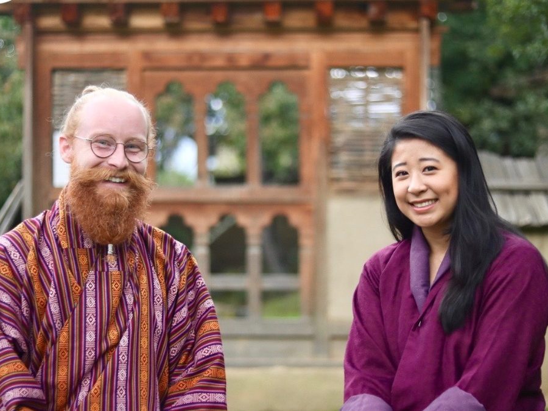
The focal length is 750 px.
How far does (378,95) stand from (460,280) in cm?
495

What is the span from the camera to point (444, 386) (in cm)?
251

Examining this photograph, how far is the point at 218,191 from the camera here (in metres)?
7.39

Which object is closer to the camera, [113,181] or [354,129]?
[113,181]

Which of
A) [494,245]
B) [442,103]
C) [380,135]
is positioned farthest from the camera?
[442,103]

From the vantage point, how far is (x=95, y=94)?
273cm

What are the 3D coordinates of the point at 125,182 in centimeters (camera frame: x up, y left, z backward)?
(8, 54, -271)

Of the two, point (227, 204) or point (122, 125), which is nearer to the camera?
point (122, 125)

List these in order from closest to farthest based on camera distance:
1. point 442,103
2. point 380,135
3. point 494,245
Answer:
point 494,245 → point 380,135 → point 442,103

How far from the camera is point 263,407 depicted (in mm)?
6879

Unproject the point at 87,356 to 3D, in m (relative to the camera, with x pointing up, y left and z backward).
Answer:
(-0.50, 0.62, -2.49)

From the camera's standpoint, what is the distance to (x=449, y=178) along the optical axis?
261 centimetres

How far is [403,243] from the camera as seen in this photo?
286 centimetres

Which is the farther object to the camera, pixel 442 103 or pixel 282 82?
pixel 442 103

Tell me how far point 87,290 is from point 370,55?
525cm

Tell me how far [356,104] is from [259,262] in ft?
6.06

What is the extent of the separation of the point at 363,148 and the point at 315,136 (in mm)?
475

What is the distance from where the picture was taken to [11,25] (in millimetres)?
13695

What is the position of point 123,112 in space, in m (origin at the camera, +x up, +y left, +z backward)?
(0.33, 0.54, -2.66)

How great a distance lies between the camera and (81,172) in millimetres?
2645

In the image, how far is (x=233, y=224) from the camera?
1864cm

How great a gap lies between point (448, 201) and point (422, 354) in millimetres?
530

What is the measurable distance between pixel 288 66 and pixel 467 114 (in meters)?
6.89
